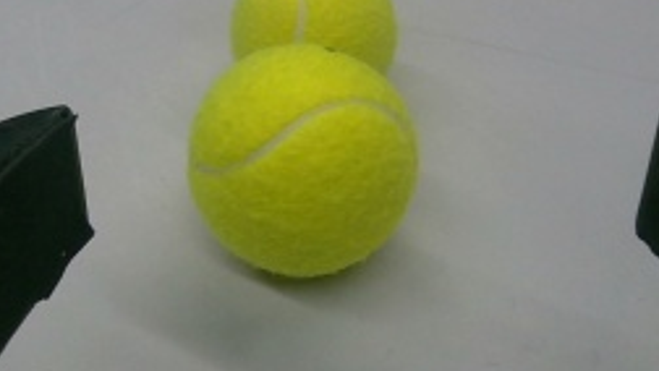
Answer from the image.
object width the fuzzy yellow tennis ball at (304, 147) - 2.3in
the fuzzy yellow tennis ball at (304, 147) z-depth - 5.3in
